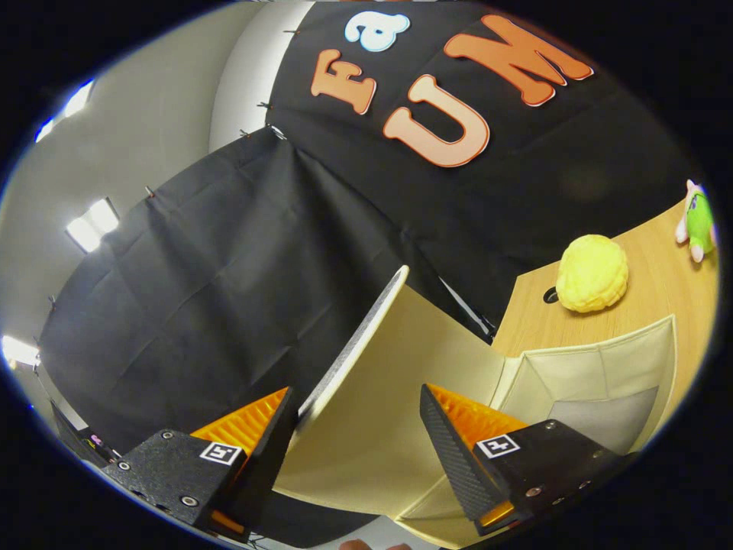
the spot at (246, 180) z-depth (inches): 37.4
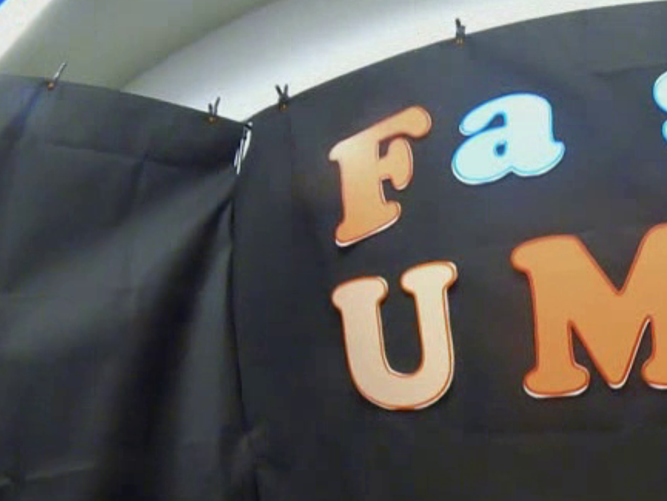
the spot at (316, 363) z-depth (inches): 44.7
